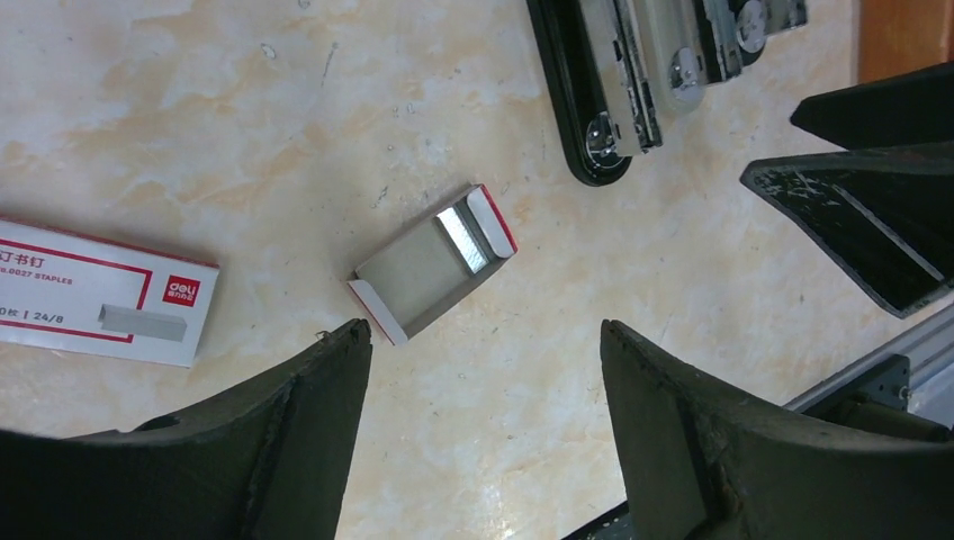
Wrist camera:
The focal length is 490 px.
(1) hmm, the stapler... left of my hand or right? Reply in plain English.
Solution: Right, as far as I can tell.
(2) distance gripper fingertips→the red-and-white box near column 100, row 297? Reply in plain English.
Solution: That's about 13.1 centimetres.
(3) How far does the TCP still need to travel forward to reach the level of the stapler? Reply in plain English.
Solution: 13.4 centimetres along the approach axis.
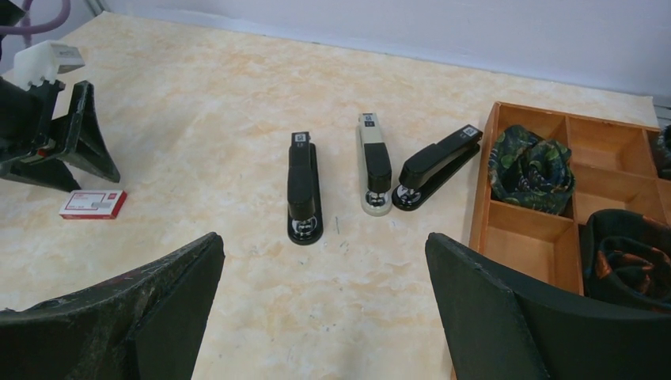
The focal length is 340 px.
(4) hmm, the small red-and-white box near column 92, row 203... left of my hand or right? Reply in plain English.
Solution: Left, as far as I can tell.
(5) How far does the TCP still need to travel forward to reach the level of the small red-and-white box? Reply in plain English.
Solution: 19.0 centimetres along the approach axis.
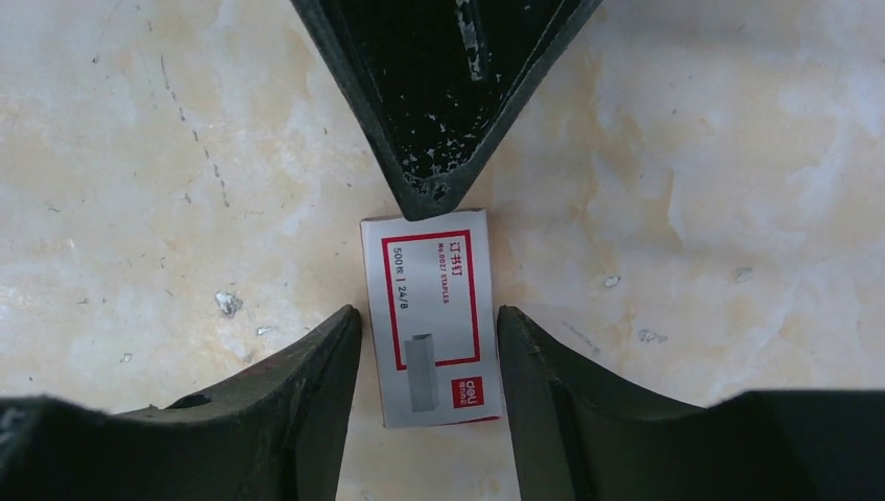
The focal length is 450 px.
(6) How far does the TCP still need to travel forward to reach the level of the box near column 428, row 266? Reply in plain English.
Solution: 0.6 centimetres along the approach axis.
